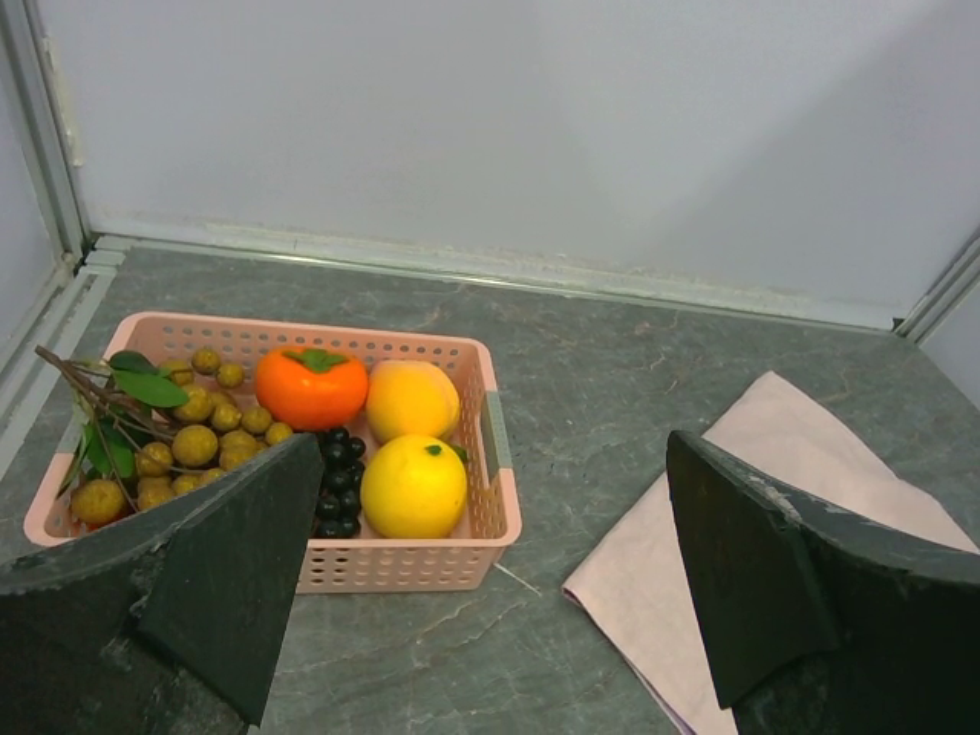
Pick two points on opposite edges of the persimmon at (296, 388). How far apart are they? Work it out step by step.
True span: about 8.4 cm
Endpoints: (257, 387), (367, 392)
Span in pixels = sqrt((367 - 257)^2 + (392 - 387)^2) = 110 px
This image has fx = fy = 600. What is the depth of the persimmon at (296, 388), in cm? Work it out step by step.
Depth = focal length * true span / span in pixels = 600 * 8.4 / 110 = 45.8 cm
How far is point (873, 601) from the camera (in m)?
0.067
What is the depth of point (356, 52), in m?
0.601
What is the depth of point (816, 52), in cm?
66.0
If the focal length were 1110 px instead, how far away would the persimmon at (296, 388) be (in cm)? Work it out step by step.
Depth = focal length * true span / span in pixels = 1110 * 8.4 / 110 = 84.8 cm
